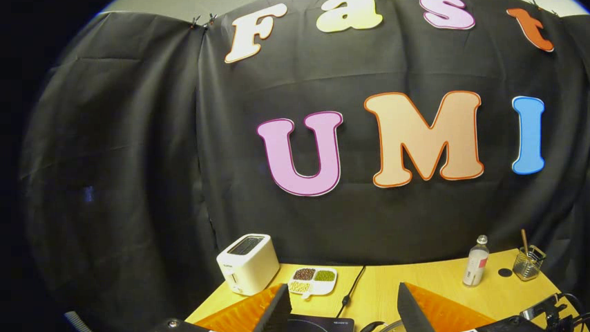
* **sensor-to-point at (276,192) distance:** 74.3 centimeters
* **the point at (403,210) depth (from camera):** 58.8 centimeters
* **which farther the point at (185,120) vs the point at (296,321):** the point at (185,120)
